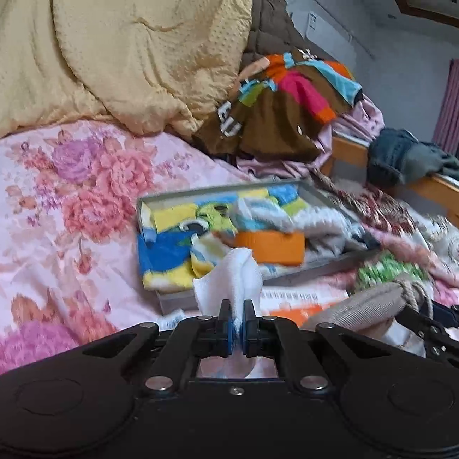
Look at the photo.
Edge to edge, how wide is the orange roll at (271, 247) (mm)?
41 mm
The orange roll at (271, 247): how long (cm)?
9.5 cm
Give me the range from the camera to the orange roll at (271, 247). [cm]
32.7 cm
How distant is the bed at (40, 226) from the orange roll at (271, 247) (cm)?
37.6 cm
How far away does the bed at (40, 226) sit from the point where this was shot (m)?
0.353 m
